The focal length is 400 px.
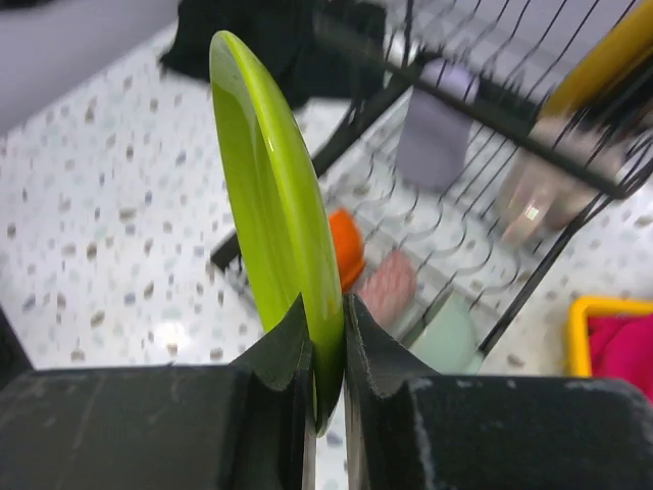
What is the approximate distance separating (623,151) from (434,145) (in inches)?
7.43

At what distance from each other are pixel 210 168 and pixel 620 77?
50.7 cm

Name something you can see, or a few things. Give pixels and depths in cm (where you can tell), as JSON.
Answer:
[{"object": "pinkish mug", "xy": [536, 189], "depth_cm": 39.3}, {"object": "lavender mug", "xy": [435, 139], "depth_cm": 42.9}, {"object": "lime green plate", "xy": [270, 194]}]

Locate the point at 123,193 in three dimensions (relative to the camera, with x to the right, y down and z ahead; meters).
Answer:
(-0.313, -0.086, 0.592)

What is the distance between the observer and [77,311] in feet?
1.705

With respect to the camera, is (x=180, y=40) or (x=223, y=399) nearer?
(x=223, y=399)

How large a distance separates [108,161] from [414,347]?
1.799ft

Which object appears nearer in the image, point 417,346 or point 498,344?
point 417,346

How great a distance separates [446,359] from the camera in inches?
13.98

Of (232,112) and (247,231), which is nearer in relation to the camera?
(232,112)

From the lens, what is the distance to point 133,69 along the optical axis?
70.0cm

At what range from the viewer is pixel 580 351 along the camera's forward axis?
1.306ft

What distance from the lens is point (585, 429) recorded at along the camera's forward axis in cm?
3.1

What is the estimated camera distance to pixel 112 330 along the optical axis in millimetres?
506

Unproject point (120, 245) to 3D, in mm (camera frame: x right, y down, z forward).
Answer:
(-297, -8, 555)

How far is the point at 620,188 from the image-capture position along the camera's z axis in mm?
289

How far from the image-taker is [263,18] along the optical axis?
0.688 meters

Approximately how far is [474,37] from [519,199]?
29.7 cm
